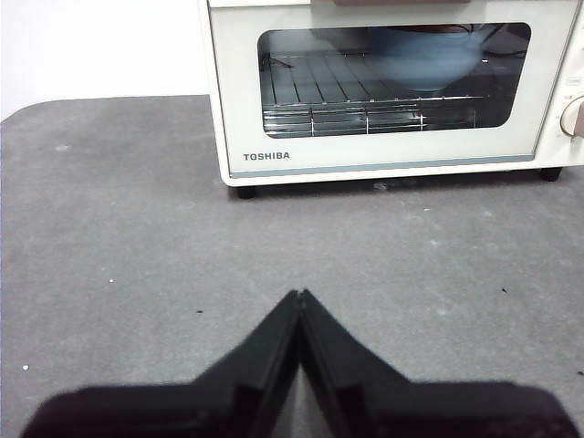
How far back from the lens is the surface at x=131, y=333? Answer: about 26.5 centimeters
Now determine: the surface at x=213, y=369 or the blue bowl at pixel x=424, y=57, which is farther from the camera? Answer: the blue bowl at pixel x=424, y=57
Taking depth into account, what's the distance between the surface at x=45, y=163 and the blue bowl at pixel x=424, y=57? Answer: about 41.4 centimeters
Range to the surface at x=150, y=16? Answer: about 61.8 centimeters
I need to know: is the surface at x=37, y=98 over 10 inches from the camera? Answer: yes
